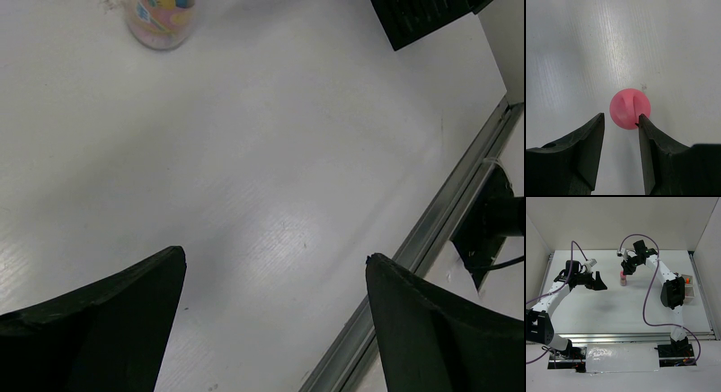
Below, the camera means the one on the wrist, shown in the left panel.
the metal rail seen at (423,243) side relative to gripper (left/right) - right
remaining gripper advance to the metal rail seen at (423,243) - 21.3 cm
